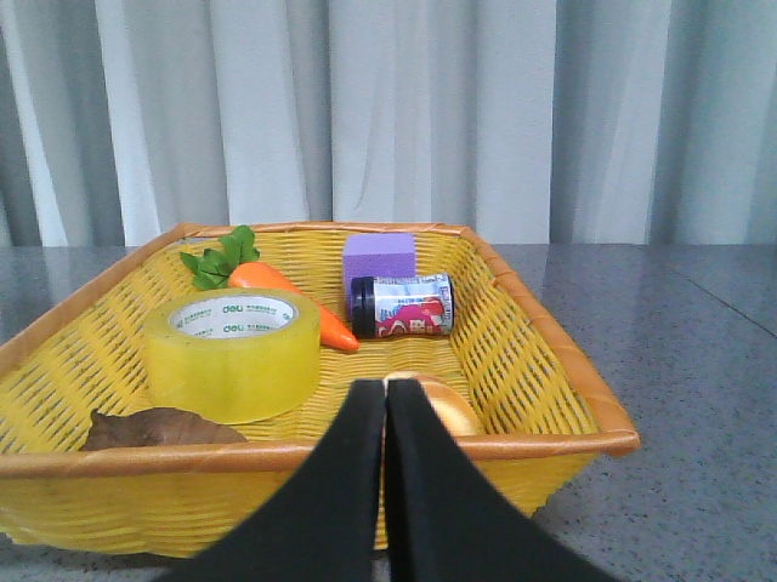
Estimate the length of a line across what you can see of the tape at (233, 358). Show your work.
Physical size ≈ 10.4 cm
Opposite edges: (144, 358), (319, 353)
Size in pixels = √((319 − 144)² + (358 − 353)²) = 175 px
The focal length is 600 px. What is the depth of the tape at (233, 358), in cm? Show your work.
Depth = focal length × physical size / size in pixels = 600 × 10.4 / 175 = 35.7 cm
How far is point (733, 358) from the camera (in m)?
0.459
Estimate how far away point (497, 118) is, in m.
0.706
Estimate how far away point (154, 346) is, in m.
0.351
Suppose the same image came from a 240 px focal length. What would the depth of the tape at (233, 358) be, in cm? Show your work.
Depth = focal length × physical size / size in pixels = 240 × 10.4 / 175 = 14.3 cm
